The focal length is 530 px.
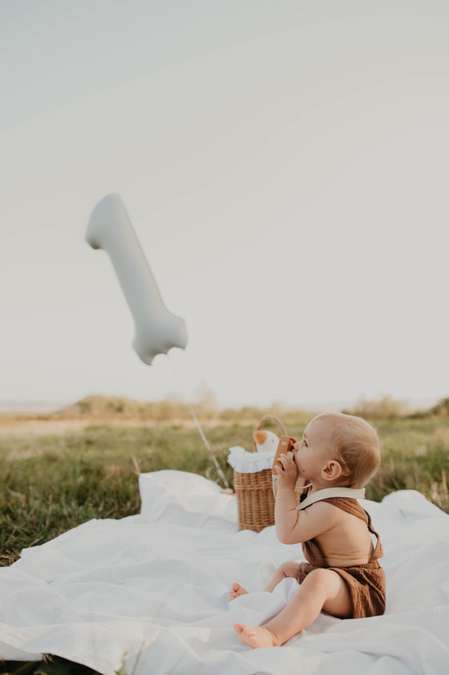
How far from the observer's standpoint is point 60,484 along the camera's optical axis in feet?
11.6

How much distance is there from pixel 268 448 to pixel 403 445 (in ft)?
7.05

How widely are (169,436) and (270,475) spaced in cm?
354

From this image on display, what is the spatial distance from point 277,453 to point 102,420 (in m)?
5.69

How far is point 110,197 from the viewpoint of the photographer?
3135 millimetres

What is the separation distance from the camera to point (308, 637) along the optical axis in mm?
1591

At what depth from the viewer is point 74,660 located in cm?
152

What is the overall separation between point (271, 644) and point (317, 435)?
643mm

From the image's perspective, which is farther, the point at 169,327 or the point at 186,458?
the point at 186,458

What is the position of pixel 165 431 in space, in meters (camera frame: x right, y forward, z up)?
(-0.75, 6.64, -1.19)

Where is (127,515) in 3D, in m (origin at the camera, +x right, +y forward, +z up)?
(-0.62, 3.35, -1.13)

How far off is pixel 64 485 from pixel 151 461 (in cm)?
92

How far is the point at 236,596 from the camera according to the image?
1.97 meters

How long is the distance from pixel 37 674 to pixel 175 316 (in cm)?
187

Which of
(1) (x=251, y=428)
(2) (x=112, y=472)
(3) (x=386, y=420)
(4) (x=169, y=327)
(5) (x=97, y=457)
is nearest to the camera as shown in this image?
(4) (x=169, y=327)

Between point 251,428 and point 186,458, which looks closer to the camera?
point 186,458

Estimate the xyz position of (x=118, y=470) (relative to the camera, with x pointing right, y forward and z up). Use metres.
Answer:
(-0.77, 3.83, -0.97)

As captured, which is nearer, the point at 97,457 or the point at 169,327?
the point at 169,327

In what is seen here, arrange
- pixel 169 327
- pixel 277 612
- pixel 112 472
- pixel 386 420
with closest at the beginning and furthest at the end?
pixel 277 612 → pixel 169 327 → pixel 112 472 → pixel 386 420

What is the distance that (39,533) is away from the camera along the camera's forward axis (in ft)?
9.47

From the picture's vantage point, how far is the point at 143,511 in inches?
125

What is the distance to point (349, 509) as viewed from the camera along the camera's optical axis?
1759 mm

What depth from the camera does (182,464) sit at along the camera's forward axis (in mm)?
4203
